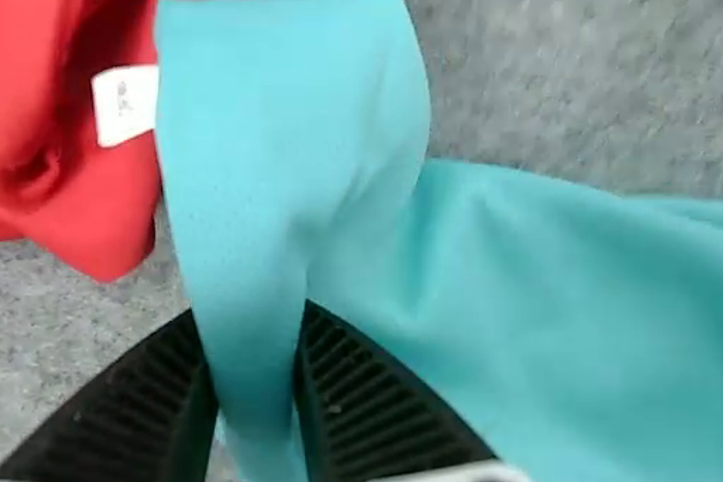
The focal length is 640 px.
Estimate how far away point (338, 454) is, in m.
0.086
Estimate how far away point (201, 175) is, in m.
0.115
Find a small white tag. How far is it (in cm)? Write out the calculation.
Location: (124, 92)
Opposite edges: (125, 67), (125, 140)
Apparent size = 140 - 67 = 73 px
Real size ≈ 1.5 cm
Distance = focal length · real size / apparent size = 640 · 1.5 / 73 = 13.2 cm
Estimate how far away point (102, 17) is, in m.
0.128
